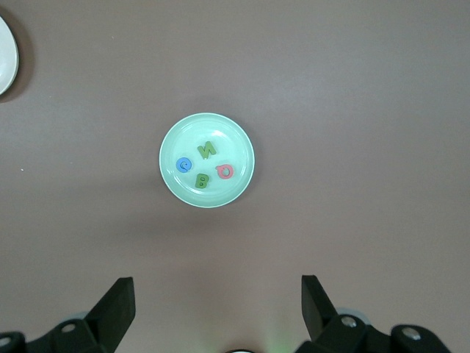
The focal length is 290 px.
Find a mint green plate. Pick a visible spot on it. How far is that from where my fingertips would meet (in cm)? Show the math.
Where the fingertips would meet: pixel (217, 281), depth ≈ 16.4 cm
Mint green plate: pixel (206, 151), depth ≈ 60.9 cm
Ahead = object depth − fingertip depth = 60.9 − 16.4 = 44.5 cm
Right of the fingertips ≈ -5.3 cm
Down from the fingertips ≈ -11.6 cm
Total distance = √(ahead² + right² + down²) = √(44.5² + (-5.3)² + (-11.6)²) = 46.3 cm
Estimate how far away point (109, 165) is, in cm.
62.2
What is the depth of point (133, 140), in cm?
61.1
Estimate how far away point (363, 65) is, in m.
0.575
